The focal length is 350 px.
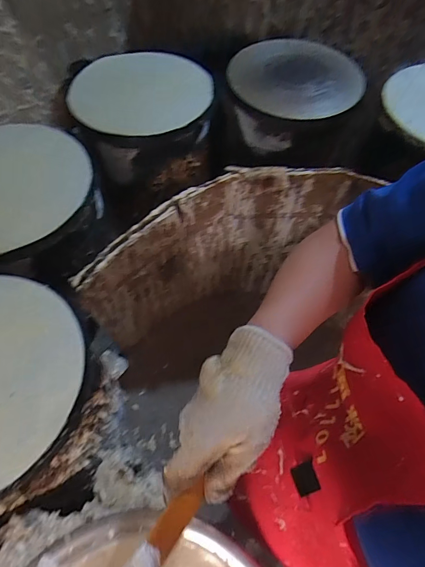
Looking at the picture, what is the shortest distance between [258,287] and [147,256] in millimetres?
711

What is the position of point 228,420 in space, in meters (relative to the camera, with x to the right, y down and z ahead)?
(0.013, 0.106, 0.273)

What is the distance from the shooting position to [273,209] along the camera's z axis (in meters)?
1.089

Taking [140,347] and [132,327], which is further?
[140,347]

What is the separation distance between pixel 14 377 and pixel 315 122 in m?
0.950

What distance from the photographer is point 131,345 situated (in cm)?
146.6

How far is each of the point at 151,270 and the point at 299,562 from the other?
806 millimetres

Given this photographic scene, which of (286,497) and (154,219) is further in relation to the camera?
(154,219)

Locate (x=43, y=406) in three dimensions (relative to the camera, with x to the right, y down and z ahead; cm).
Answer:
(-27.5, 20.0, 57.0)

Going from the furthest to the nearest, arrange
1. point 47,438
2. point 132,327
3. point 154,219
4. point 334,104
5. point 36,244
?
1. point 132,327
2. point 334,104
3. point 154,219
4. point 36,244
5. point 47,438

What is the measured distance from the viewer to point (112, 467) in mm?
724

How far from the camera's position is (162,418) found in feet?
4.591

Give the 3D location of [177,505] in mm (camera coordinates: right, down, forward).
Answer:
(-28, 174, 276)

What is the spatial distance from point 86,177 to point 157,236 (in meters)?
0.227

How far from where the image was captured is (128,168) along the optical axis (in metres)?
1.002

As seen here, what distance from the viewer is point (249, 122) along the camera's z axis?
3.271ft

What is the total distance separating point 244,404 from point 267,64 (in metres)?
1.096

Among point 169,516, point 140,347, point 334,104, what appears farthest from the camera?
point 140,347

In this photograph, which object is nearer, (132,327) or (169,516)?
(169,516)

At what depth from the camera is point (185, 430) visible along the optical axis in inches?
11.23

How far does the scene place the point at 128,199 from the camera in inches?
43.19

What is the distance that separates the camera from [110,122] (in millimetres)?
1122

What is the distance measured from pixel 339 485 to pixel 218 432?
0.455ft
